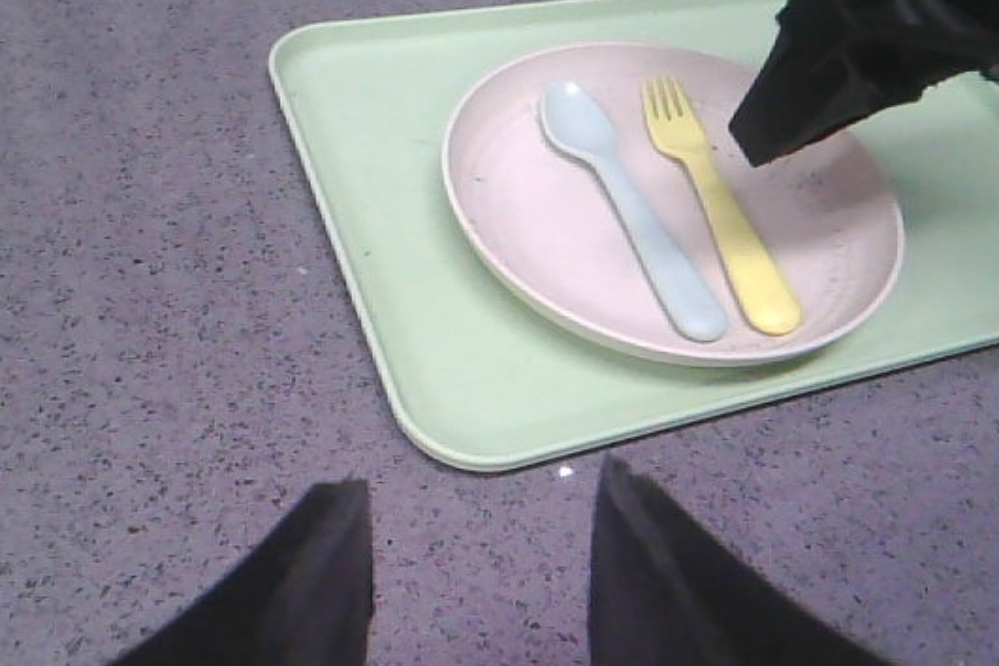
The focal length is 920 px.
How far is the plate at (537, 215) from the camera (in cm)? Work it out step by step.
Actual size ≈ 19.3 cm
Edge pixels: (444, 148), (901, 262)
Apparent size = sqrt((901 - 444)^2 + (262 - 148)^2) = 471 px
Depth = focal length * actual size / apparent size = 920 * 19.3 / 471 = 37.7 cm
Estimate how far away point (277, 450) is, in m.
0.320
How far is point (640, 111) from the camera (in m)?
0.459
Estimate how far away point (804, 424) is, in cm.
35.4
